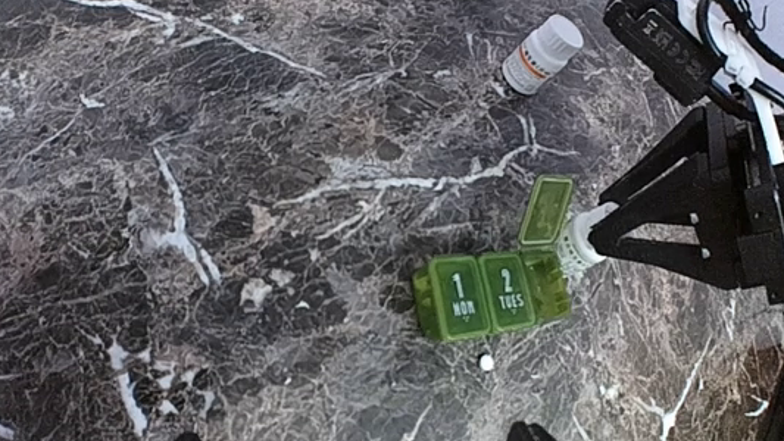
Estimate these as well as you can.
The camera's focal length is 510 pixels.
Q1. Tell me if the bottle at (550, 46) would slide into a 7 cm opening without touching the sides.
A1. Yes

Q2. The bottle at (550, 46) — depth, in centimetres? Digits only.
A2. 30.9

